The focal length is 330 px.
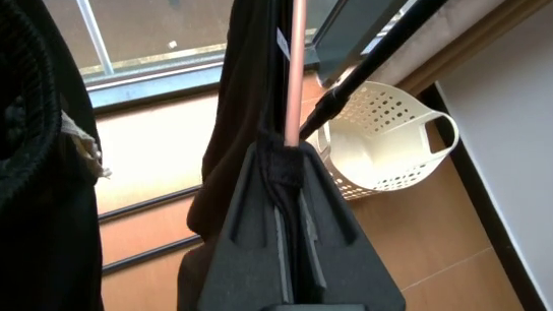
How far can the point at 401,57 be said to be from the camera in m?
1.200

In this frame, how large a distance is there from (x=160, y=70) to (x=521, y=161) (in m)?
1.337

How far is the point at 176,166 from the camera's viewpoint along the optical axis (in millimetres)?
1180

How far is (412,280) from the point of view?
1.303 meters

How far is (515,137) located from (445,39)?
1.477 feet

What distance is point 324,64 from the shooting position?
4.520 ft

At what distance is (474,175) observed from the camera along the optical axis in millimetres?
1442

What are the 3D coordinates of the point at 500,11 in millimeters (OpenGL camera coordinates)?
(594, 383, -911)

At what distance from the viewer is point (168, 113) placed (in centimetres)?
124.2

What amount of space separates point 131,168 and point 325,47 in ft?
2.889

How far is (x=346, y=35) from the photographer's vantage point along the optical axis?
1.207 meters

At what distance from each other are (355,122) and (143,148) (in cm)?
81.2

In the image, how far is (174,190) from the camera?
1.146 meters

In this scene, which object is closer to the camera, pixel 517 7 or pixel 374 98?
pixel 517 7

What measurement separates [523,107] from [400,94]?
39.4 centimetres

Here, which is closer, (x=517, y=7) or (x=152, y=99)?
(x=517, y=7)

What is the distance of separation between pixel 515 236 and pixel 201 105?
1361 millimetres

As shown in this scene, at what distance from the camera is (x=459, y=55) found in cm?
111.5

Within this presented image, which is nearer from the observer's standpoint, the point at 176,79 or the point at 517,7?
the point at 517,7

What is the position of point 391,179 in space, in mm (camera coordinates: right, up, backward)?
(407, -85, -1189)

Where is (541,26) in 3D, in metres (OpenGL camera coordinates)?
(0.755, 0.367, -0.986)
